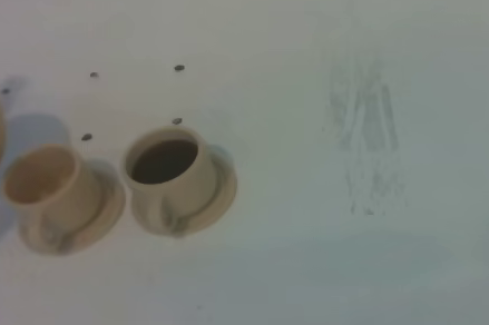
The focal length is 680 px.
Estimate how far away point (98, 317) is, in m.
0.42
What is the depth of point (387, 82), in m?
0.53
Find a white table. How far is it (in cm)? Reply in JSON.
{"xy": [462, 186], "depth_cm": 45.2}
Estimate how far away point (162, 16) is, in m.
0.62
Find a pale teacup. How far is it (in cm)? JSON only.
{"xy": [45, 180], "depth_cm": 47.2}
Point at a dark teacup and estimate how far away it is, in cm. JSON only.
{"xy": [167, 166], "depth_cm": 46.7}
